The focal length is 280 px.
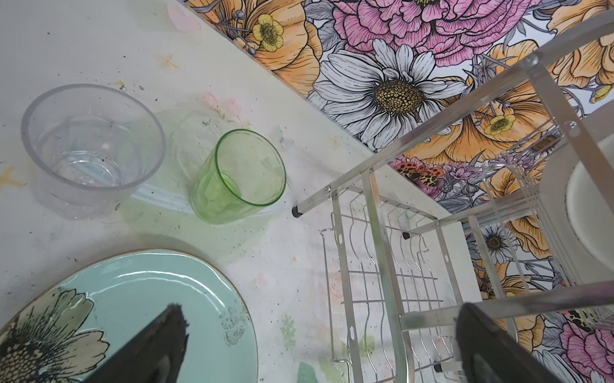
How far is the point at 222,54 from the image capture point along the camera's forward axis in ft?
1.476

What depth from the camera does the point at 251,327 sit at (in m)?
0.306

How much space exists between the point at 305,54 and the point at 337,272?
1.229 feet

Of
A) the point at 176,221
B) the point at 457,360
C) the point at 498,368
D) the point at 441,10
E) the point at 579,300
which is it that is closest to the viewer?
the point at 498,368

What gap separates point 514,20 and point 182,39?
542 millimetres

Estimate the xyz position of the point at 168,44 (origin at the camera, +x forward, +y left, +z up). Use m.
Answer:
(0.387, 0.195, 0.195)

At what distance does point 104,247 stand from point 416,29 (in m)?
0.524

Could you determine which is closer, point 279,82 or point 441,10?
point 441,10

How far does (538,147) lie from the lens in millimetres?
646

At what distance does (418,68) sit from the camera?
511mm

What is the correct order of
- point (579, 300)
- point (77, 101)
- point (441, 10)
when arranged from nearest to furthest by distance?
point (579, 300)
point (77, 101)
point (441, 10)

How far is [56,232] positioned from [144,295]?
8.7 cm

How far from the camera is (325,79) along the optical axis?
0.552 m

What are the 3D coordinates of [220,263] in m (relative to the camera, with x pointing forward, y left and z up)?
(0.332, 0.098, -0.075)

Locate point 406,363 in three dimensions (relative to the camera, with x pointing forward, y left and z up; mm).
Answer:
(247, -86, -137)

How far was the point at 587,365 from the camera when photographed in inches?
24.58

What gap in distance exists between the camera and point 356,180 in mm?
345

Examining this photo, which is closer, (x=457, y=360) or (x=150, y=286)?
(x=150, y=286)

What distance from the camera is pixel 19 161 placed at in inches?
9.73

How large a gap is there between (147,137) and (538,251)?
3.172ft

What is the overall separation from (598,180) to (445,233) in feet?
2.114

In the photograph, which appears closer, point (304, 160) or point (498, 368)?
point (498, 368)

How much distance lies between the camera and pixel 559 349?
0.669 m
